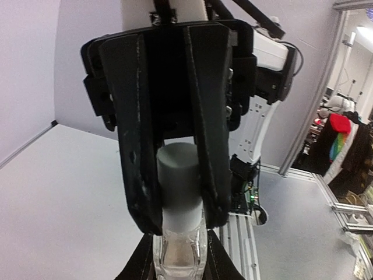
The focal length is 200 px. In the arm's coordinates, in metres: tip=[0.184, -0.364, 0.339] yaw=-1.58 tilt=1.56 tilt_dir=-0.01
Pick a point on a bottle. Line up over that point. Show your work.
Bottle: pixel (178, 256)
Where the gripper would land: (182, 236)
Gap right in the picture ≈ -0.005 m
Gap up in the picture ≈ -0.022 m
Picture right, in the arm's axes = (cos(yaw), sin(yaw)) = (cos(-1.58), sin(-1.58)) = (-0.009, -1.000)
Picture up, in the arm's axes = (-sin(yaw), cos(yaw)) = (1.000, -0.009)
Move = gap right × picture right + gap up × picture up = -0.005 × (-0.009, -1.000) + (-0.022) × (1.000, -0.009) = (-0.022, 0.005) m
Goal = tip + move = (0.184, -0.364) + (-0.022, 0.005) = (0.162, -0.359) m
Length of the move = √((-0.022)² + 0.005²) = 0.023 m
Lined up before the move (within 0.02 m)? 0.023 ≥ 0.02, so no
